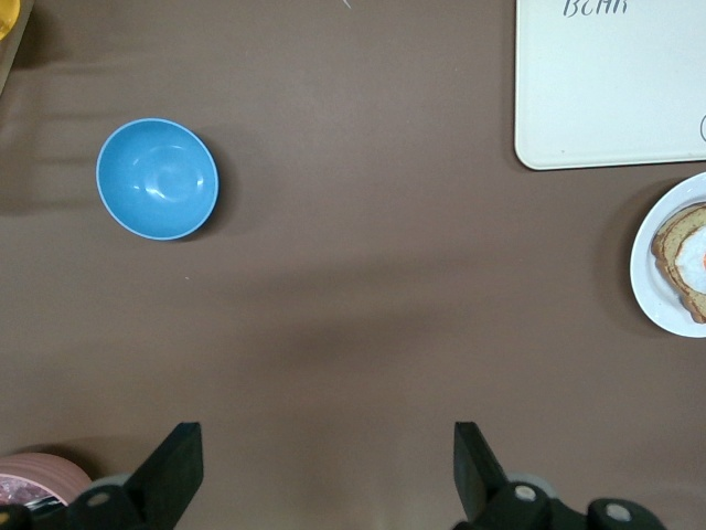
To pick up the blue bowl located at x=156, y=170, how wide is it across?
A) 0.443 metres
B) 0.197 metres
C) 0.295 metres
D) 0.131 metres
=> D
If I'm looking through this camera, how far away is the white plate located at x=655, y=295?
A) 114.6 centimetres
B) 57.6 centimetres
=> B
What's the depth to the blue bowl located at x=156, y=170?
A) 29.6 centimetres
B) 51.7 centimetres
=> B
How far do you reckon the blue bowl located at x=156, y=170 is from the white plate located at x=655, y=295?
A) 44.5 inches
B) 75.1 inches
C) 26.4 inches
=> C
